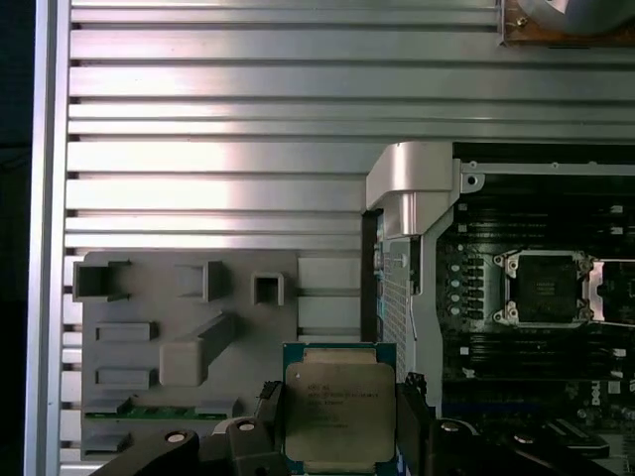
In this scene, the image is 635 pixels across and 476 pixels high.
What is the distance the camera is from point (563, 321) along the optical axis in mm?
379

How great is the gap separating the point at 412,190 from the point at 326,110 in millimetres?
206

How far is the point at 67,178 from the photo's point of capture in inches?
16.12

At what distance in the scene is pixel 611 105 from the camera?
0.407 metres

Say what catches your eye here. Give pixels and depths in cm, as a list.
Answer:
- cpu (340, 409): 15.1 cm

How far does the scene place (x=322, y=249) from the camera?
1.323 ft

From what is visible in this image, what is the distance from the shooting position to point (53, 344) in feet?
1.320

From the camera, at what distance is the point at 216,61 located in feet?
1.344

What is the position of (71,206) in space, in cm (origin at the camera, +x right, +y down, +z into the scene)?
(-25.6, -3.8, 40.7)

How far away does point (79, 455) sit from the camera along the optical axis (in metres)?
0.399

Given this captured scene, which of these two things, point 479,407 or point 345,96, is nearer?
point 479,407

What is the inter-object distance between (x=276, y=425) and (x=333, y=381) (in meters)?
0.033

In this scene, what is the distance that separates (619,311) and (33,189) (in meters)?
0.607

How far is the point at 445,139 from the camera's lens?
40.6 centimetres

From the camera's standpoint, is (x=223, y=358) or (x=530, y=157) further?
(x=223, y=358)

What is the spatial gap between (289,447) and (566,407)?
35.1 centimetres

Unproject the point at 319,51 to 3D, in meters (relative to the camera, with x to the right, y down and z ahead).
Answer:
(0.004, -0.201, 0.408)
